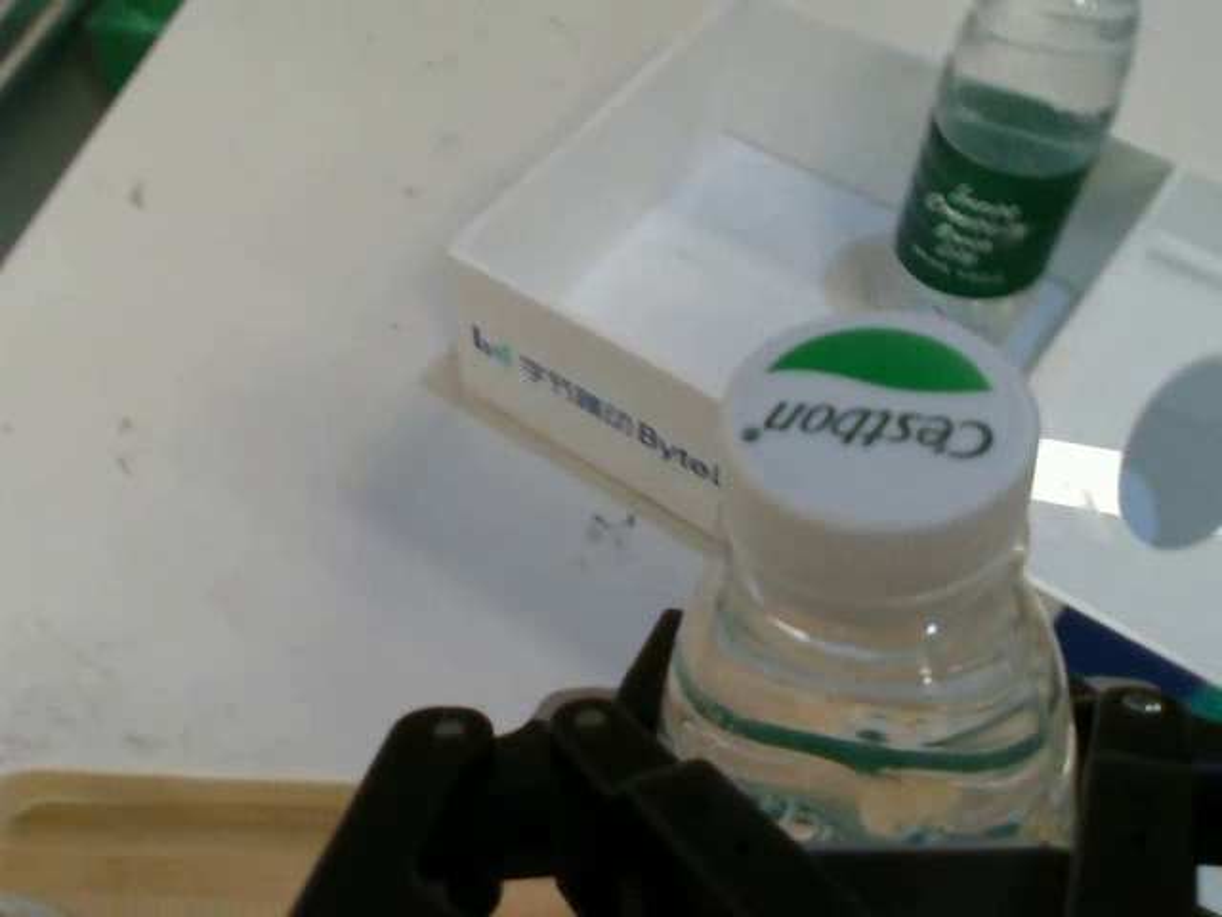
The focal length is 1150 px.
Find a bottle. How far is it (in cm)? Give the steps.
Location: (1037, 67)
Edges: (933, 117), (1083, 177)
Apparent size = √((1083 − 933)² + (177 − 117)²) = 162 px
Real size ≈ 5.6 cm
Depth = focal length × real size / apparent size = 1150 × 5.6 / 162 = 39.8 cm
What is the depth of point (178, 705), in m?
0.39
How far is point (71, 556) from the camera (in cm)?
42.6
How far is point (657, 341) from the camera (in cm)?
48.6
